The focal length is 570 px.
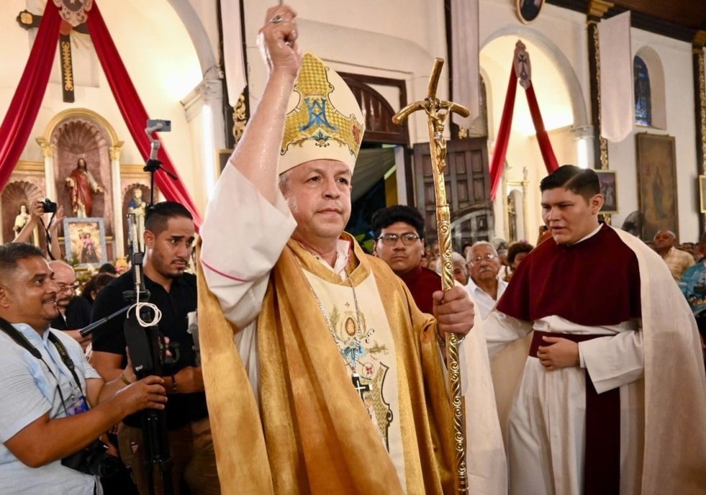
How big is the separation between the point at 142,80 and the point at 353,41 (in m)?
4.01

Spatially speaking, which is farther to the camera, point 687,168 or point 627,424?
point 687,168

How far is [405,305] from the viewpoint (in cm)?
185

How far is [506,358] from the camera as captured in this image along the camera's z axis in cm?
325

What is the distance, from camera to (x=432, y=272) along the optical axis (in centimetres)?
320

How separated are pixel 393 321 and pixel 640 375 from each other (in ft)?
5.02

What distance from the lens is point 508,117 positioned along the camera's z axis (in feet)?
34.3

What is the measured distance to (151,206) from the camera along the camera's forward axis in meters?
2.86

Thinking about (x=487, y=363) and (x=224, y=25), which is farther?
(x=224, y=25)

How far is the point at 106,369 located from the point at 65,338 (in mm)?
251

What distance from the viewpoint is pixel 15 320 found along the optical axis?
2090mm

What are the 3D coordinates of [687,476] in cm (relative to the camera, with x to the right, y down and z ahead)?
(153, 105, 262)

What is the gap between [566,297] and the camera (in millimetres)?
2766

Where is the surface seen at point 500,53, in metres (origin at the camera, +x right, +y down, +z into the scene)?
(3.29, -4.33, 12.73)

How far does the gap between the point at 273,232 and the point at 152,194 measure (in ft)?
5.02

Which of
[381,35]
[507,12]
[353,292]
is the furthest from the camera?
[507,12]

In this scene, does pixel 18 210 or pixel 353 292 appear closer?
pixel 353 292

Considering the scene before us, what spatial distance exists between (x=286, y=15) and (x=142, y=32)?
1014cm

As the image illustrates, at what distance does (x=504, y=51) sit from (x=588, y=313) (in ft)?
36.5

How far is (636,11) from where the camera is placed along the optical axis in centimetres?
1286

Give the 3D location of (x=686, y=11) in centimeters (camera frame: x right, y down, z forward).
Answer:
(794, -562, 1362)

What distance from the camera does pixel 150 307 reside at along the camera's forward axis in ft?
6.86

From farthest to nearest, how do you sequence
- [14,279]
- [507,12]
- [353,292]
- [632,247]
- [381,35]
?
[507,12] > [381,35] > [632,247] > [14,279] > [353,292]
